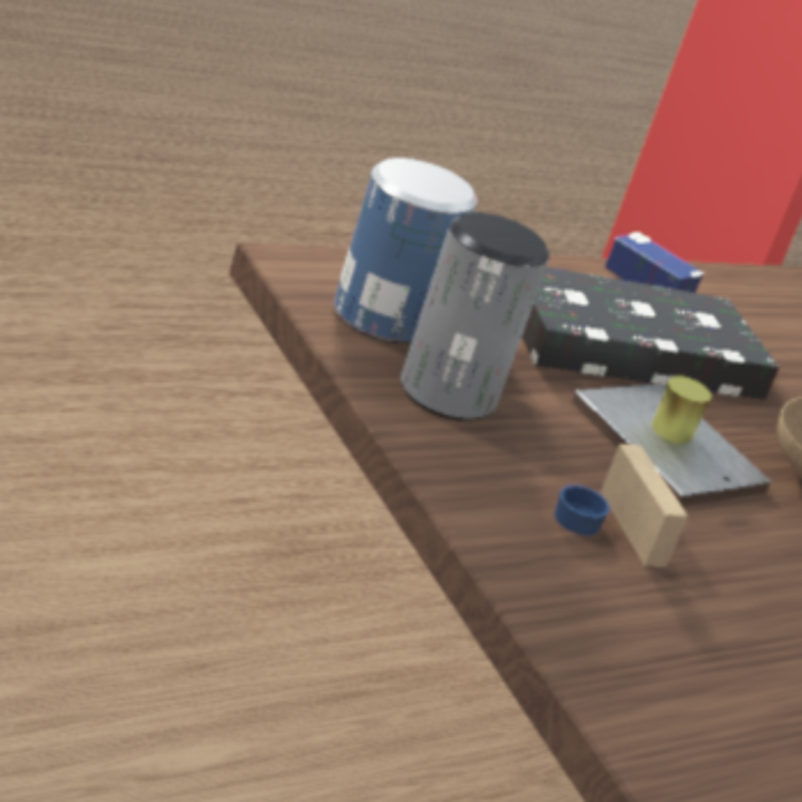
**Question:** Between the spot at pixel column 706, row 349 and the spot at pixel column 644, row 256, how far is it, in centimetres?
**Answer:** 15.4 cm

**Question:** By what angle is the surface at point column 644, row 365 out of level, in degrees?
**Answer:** 90°

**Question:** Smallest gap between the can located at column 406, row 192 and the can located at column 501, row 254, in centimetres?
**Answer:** 2.7 cm

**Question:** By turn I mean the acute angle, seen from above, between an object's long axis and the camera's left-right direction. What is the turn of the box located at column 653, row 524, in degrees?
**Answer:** 75°

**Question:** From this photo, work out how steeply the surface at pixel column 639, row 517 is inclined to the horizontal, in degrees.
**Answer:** 90°

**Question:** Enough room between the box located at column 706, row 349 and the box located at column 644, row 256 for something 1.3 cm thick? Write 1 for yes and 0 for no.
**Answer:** 1

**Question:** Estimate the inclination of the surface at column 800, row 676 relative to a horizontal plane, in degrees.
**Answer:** 0°

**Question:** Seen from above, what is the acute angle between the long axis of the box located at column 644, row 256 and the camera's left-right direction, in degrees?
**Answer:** 46°

